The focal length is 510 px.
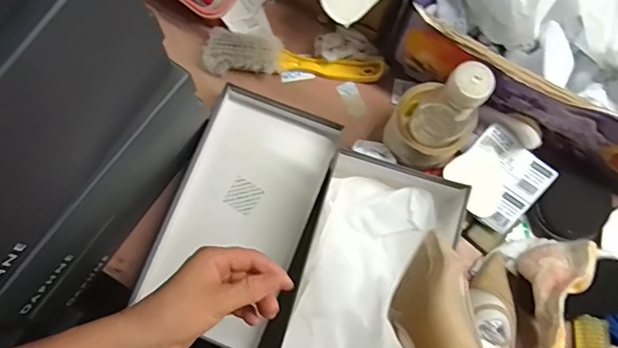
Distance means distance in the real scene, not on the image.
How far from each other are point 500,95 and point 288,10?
12.17 inches

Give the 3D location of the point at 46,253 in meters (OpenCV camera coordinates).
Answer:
(-0.242, 0.074, 0.456)

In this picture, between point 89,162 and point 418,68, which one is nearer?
point 89,162

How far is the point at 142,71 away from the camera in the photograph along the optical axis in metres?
0.436

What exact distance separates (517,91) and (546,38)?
0.262 feet

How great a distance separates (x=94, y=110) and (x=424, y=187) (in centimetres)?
37.8

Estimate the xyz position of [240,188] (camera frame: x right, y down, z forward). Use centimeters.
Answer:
(-8.9, 2.0, 64.8)

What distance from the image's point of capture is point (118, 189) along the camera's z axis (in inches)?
20.26

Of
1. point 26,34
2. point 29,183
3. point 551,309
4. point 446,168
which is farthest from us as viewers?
point 446,168

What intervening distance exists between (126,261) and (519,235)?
492mm

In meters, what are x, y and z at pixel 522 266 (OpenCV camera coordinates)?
(0.253, 0.110, 0.607)

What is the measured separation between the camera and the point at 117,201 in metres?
0.528

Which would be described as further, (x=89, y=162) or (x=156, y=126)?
(x=156, y=126)

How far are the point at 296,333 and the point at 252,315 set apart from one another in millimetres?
160

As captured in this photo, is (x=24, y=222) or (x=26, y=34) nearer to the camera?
(x=26, y=34)

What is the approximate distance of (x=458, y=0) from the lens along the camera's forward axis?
2.163 ft

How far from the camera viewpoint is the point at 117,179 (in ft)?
1.625

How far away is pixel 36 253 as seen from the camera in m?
0.441

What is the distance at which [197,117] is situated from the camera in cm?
59.4

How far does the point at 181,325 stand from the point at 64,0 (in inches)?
9.36

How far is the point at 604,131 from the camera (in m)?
0.563

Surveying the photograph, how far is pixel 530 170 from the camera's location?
2.067 feet

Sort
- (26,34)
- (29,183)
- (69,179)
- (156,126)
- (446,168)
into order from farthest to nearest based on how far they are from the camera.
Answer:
(446,168), (156,126), (69,179), (29,183), (26,34)
